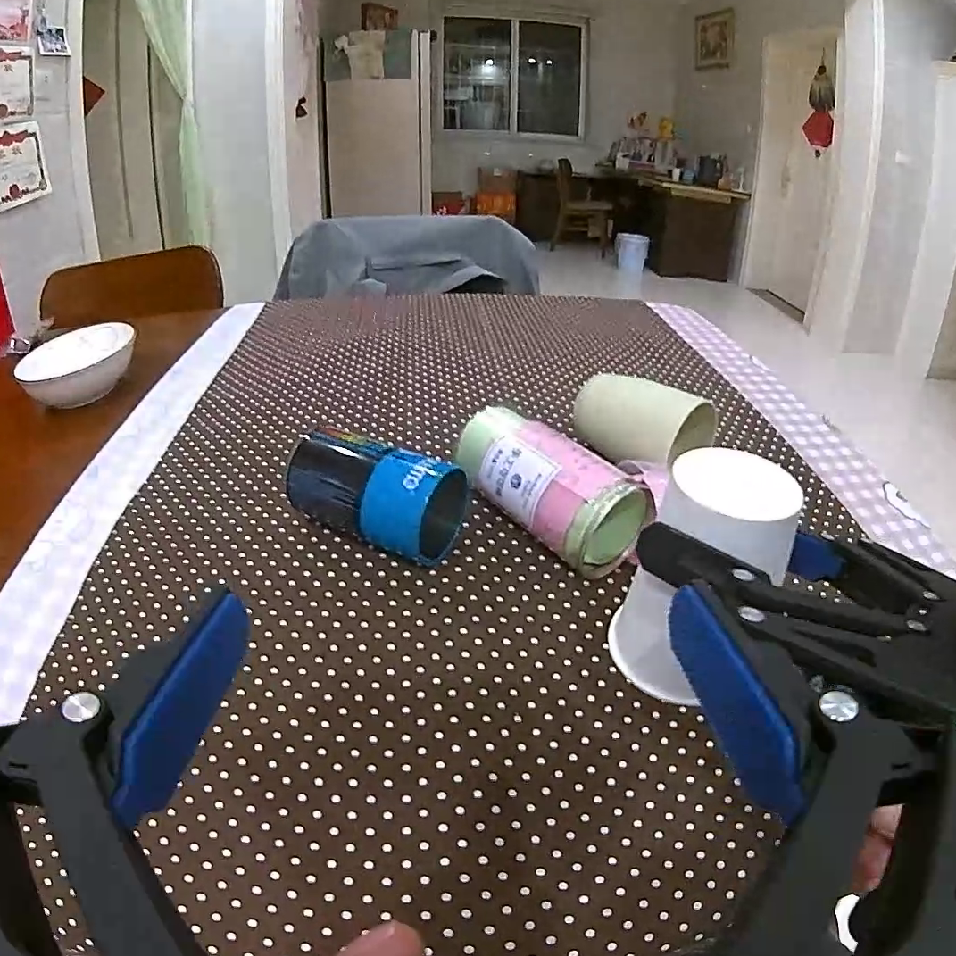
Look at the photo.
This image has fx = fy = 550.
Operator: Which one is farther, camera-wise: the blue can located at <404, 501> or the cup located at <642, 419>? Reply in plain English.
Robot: The cup is the more distant one.
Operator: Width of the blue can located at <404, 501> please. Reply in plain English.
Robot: The blue can located at <404, 501>: about 6.0 cm.
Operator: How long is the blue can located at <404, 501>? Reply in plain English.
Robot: About 12.2 cm, I think.
